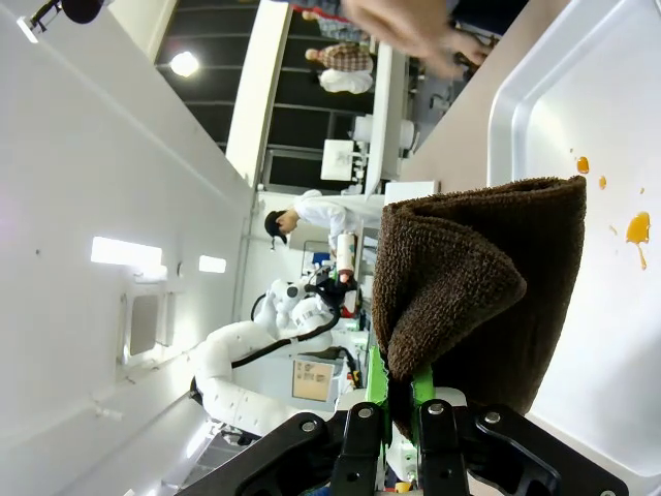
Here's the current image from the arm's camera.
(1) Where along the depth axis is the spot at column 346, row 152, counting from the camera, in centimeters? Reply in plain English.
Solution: Looking through the camera, the spot at column 346, row 152 is about 527.0 centimeters away.
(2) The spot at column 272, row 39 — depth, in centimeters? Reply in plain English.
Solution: The depth of the spot at column 272, row 39 is 624.1 centimeters.
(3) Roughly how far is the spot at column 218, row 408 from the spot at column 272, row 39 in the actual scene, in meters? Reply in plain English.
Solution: The straight-line distance between the spot at column 218, row 408 and the spot at column 272, row 39 is 7.021 meters.
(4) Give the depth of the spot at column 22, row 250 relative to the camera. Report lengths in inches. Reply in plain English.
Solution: In camera coordinates, the spot at column 22, row 250 has a depth of 59.6 inches.
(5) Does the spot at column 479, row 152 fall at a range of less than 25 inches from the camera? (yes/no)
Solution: Yes
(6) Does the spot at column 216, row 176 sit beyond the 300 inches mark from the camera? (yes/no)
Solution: No
